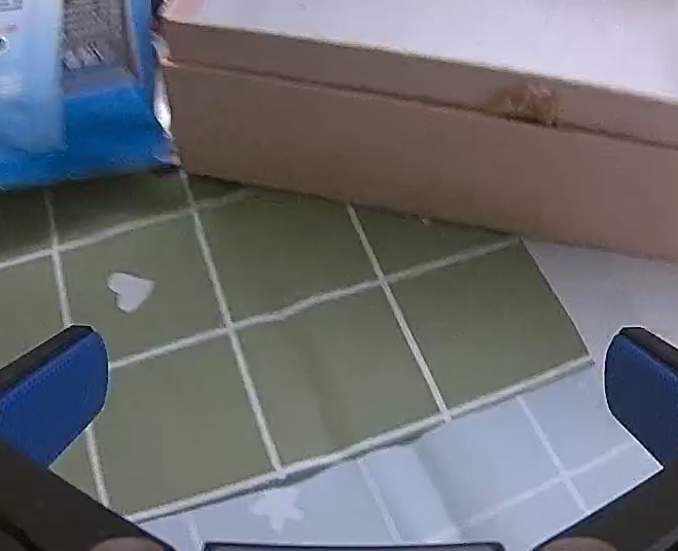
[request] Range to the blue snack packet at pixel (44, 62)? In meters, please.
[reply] 0.246
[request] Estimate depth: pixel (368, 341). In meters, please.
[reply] 0.226
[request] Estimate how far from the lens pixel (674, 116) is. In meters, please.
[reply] 0.186
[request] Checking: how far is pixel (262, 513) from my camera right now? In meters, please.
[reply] 0.199
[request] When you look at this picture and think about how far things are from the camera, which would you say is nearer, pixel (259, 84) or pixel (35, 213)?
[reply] pixel (259, 84)
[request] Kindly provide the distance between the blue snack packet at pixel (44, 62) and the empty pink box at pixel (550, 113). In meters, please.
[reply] 0.170
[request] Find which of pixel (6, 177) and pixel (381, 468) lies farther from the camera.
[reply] pixel (6, 177)
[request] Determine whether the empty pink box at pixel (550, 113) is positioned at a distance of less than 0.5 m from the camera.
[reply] yes
